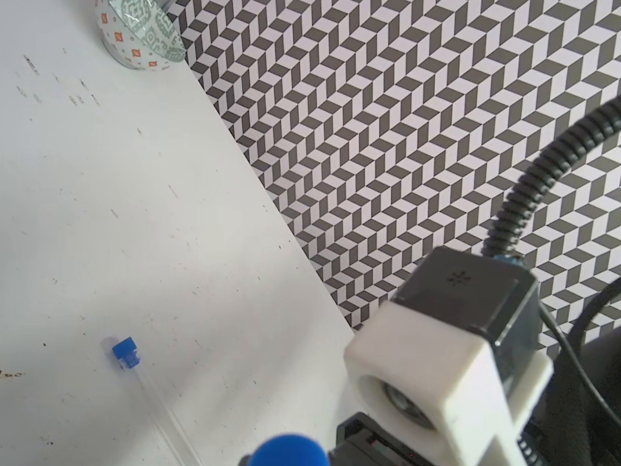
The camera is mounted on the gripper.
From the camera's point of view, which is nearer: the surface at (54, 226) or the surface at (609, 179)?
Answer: The surface at (54, 226) is in front.
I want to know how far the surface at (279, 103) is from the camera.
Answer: 67.6 centimetres or so.
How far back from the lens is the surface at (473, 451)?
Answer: I'd say 10.3 centimetres.
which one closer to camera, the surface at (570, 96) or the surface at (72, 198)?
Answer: The surface at (72, 198), by the look of it.
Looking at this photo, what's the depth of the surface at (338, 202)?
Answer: Close to 69.2 centimetres.
